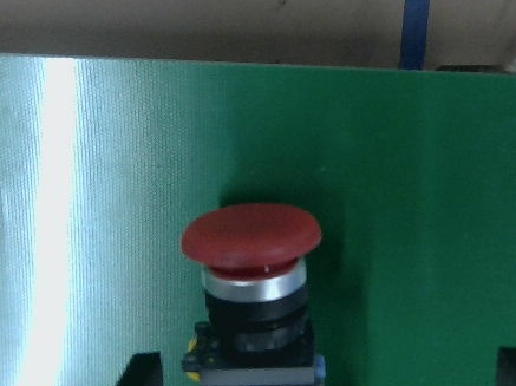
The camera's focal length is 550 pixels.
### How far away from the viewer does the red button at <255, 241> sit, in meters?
0.14 meters

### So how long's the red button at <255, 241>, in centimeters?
4 centimeters

